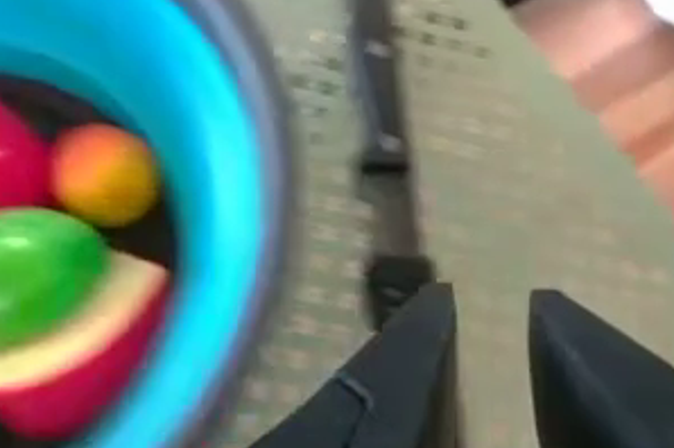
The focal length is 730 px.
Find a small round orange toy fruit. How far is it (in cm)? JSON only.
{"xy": [105, 164], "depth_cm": 22.0}
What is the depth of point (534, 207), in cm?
27.6
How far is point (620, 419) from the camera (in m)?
0.07
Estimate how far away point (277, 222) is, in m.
0.17
